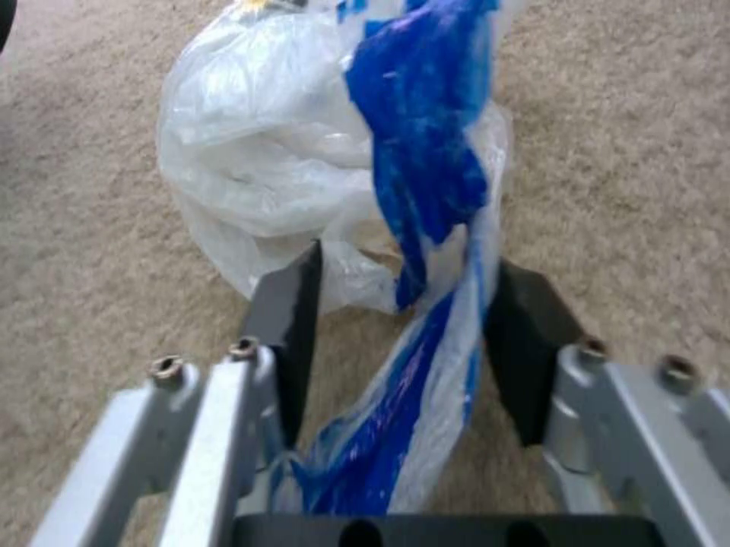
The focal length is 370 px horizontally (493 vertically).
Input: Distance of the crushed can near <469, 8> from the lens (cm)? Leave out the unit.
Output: Crushed can not visible
